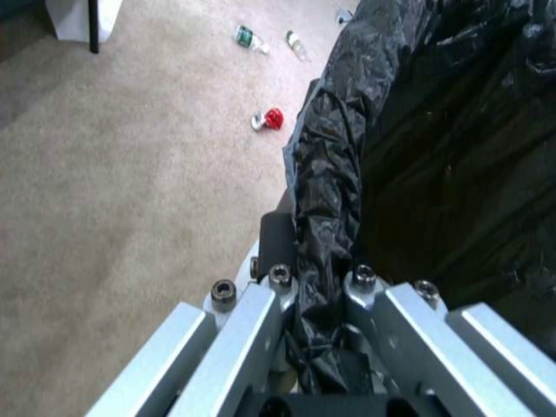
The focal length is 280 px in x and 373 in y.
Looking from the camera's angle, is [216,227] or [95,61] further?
[95,61]

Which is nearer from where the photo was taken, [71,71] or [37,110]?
[37,110]

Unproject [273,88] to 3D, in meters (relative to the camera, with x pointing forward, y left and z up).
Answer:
(1.227, 0.019, 0.390)

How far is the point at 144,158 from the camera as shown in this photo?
29.07 inches

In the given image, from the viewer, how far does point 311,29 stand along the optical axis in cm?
186.6

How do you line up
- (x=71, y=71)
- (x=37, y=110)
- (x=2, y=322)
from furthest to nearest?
(x=71, y=71), (x=37, y=110), (x=2, y=322)

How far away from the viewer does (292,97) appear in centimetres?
126.1

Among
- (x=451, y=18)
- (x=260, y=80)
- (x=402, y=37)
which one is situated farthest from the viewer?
(x=260, y=80)

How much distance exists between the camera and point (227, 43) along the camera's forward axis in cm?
127.1

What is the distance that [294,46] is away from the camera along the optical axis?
1538mm

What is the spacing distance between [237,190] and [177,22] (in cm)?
72.1

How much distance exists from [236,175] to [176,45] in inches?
21.16

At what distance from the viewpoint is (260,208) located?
2.682 feet

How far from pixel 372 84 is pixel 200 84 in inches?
39.58

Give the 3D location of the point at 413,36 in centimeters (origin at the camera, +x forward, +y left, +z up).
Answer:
(12.6, -6.1, 5.8)

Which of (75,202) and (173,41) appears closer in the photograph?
(75,202)

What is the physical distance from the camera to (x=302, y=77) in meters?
1.416

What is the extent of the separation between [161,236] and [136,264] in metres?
0.076

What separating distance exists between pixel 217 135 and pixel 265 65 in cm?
53.7

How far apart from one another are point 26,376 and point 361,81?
0.576m

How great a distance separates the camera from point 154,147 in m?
0.774

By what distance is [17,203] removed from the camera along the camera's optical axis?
1.805ft

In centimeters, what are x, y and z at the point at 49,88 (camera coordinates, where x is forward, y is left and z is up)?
(72.6, 59.6, 23.5)
